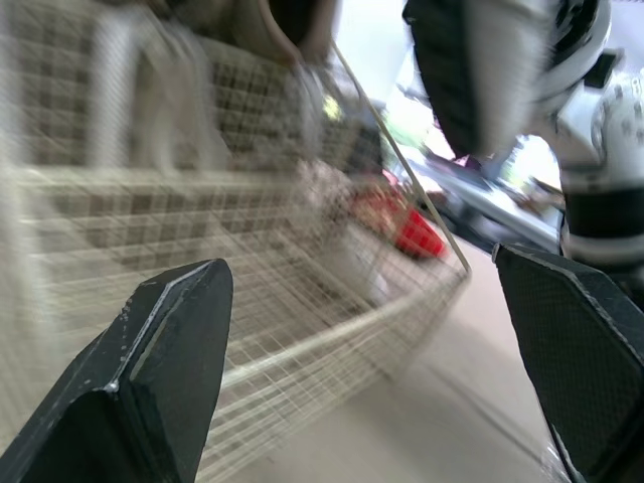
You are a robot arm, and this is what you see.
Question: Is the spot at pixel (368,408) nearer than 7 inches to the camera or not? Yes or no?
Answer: no

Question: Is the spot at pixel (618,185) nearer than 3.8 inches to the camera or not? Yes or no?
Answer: no

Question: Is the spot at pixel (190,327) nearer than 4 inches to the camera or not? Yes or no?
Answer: yes

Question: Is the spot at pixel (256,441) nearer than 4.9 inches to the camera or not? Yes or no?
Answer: no

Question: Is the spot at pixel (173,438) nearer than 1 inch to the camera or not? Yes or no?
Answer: no

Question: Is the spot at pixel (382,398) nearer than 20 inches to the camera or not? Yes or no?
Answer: yes

